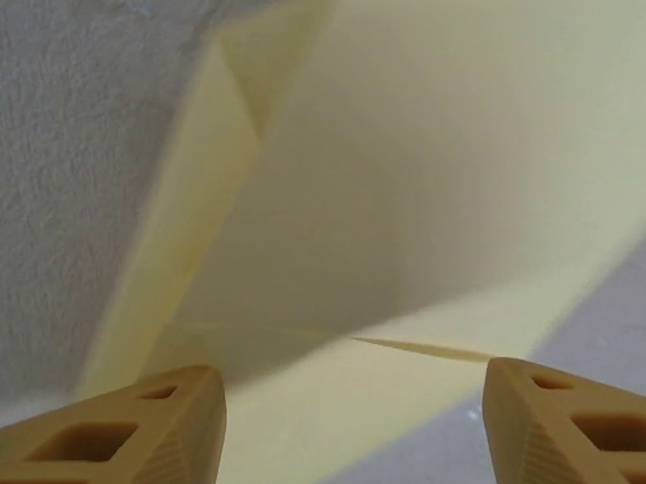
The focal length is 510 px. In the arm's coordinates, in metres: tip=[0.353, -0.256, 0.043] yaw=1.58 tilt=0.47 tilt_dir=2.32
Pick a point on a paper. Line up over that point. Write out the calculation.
Paper: pixel (455, 175)
Going straight down, the gripper lands at: (322, 346)
Offset right in the image ≈ 0.032 m
Offset up in the image ≈ 0.036 m
Image right, in the arm's axes = (cos(yaw), sin(yaw)) = (cos(1.58), sin(1.58)) = (-0.009, 1.000)
Image up, in the arm's axes = (-sin(yaw), cos(yaw)) = (-1.000, -0.009)
Move = offset right × image right + offset up × image up = 0.032 × (-0.009, 1.000) + 0.036 × (-1.000, -0.009) = (-0.036, 0.032) m
Goal = tip + move = (0.353, -0.256) + (-0.036, 0.032) = (0.317, -0.224) m
Length of the move = √((-0.036)² + 0.032²) = 0.048 m
Lined up to begin with (within 0.02 m)? 0.048 ≥ 0.02, so no
